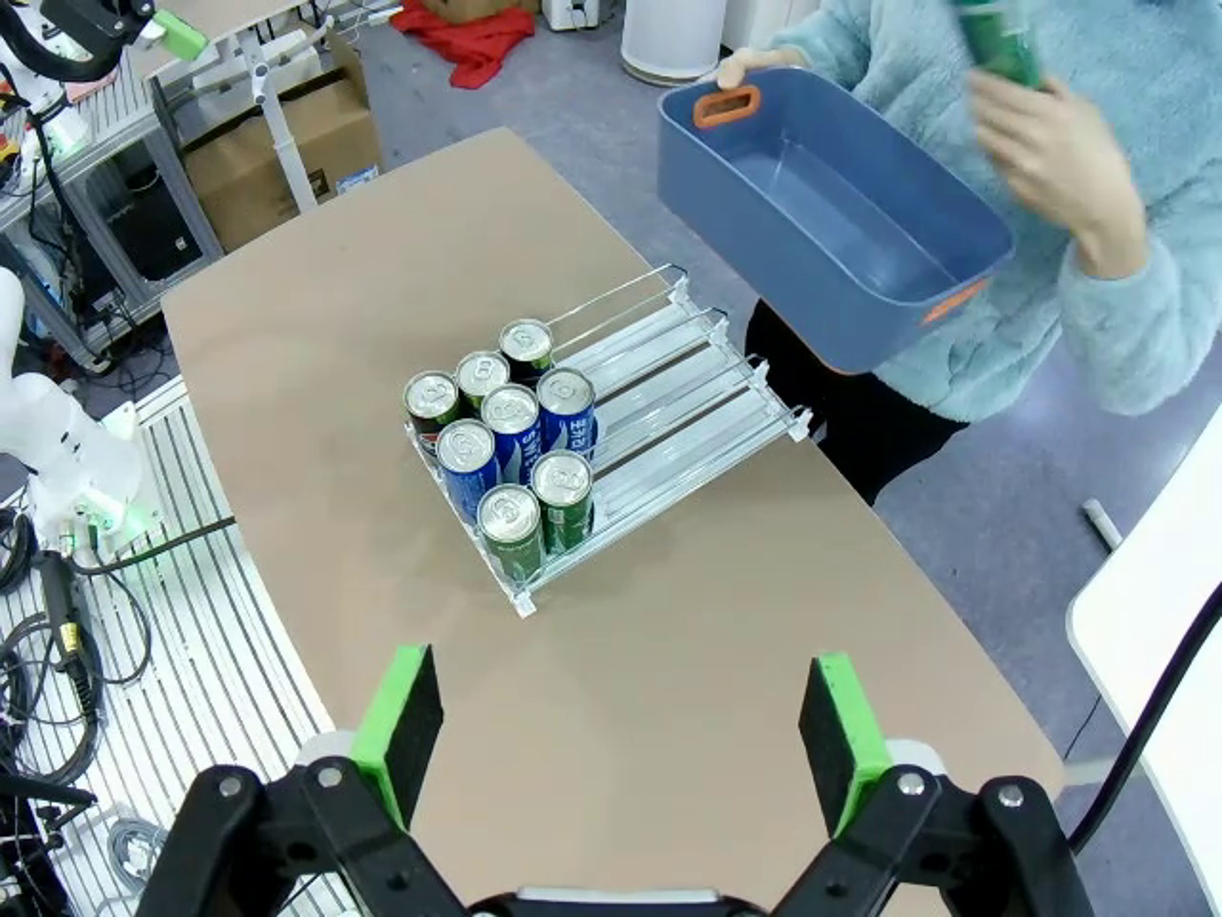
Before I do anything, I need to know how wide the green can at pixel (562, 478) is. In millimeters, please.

Something like 43 mm.

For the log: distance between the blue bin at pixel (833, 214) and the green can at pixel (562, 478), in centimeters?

Close to 36.4 cm.

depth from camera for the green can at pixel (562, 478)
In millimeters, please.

Depth: 573 mm.

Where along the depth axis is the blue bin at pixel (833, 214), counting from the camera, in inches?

Close to 24.0 in.

